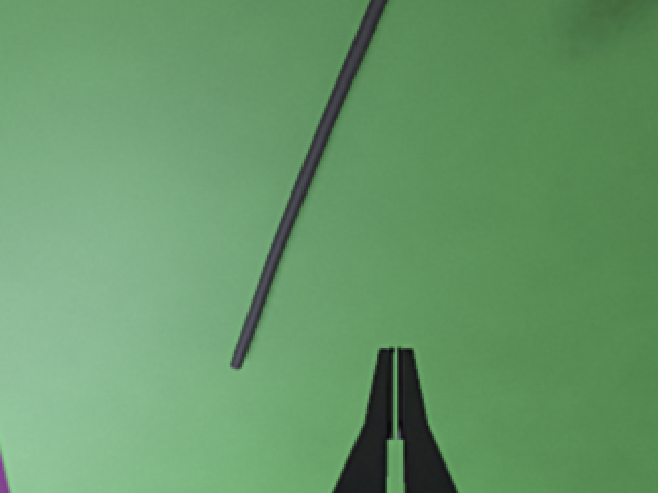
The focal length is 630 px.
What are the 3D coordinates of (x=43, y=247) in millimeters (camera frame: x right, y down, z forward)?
(-110, -1, 256)

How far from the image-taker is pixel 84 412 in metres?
0.307

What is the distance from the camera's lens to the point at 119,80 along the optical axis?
8.58 inches

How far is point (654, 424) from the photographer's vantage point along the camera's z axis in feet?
1.045

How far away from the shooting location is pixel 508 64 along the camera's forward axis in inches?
8.39

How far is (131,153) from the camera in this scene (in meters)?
0.234

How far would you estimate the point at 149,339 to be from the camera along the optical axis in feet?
0.928

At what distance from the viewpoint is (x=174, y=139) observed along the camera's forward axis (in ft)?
0.755

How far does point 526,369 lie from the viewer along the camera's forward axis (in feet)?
0.970

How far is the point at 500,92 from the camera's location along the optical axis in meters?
0.219
